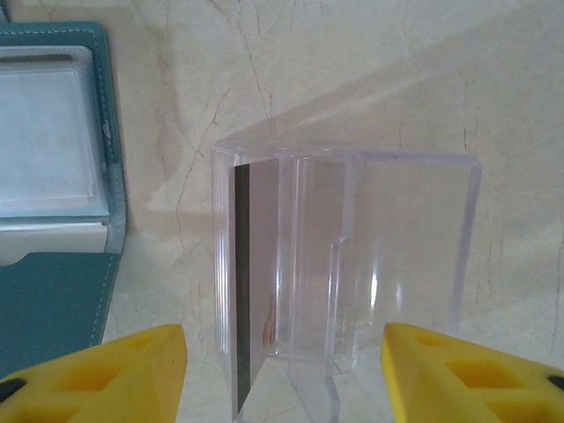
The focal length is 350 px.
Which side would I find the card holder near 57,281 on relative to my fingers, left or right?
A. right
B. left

B

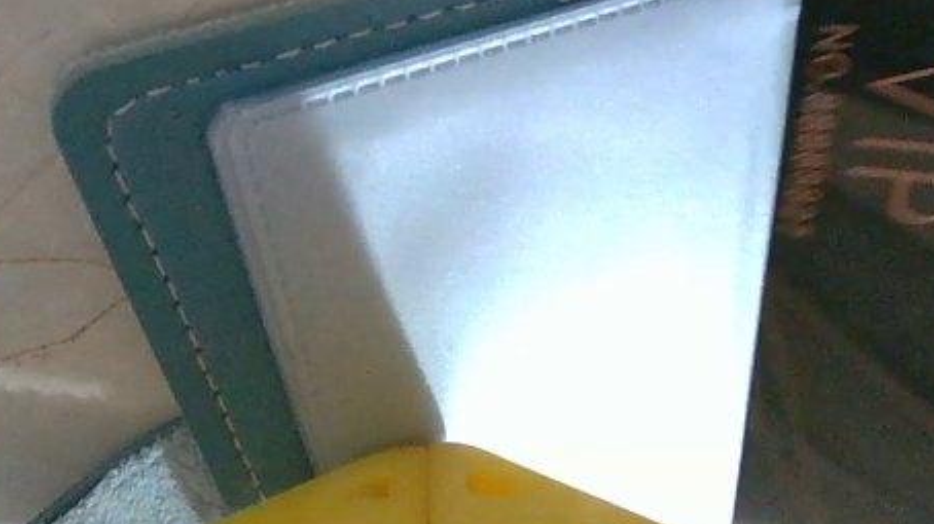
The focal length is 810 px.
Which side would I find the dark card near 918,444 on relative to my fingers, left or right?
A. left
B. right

B

